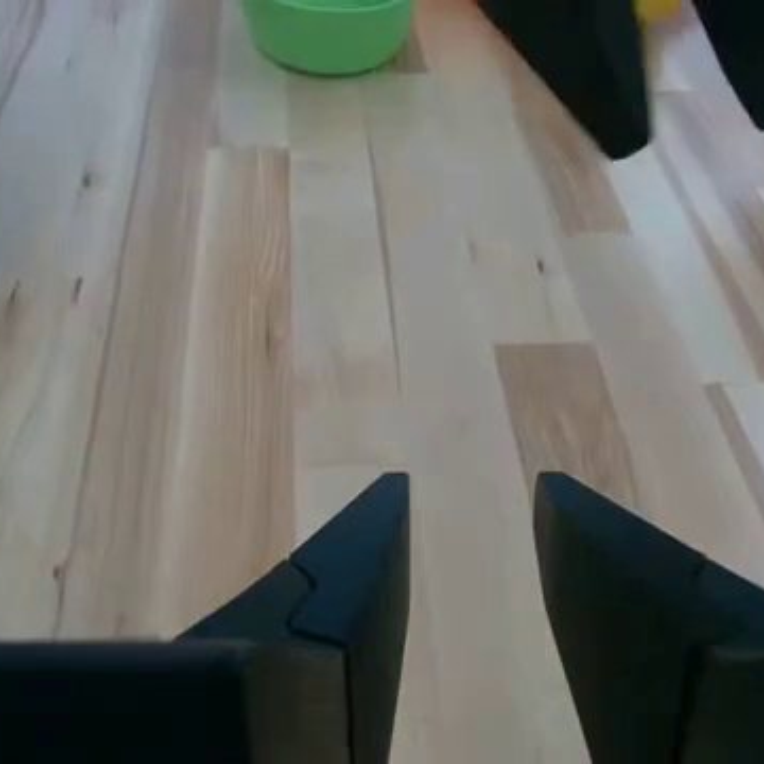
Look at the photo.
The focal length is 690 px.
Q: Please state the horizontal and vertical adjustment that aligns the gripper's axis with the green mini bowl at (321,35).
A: Shift 2.6 inches to the left and 4.4 inches up.
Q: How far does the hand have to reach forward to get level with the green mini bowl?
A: About 13.7 inches, forward only.
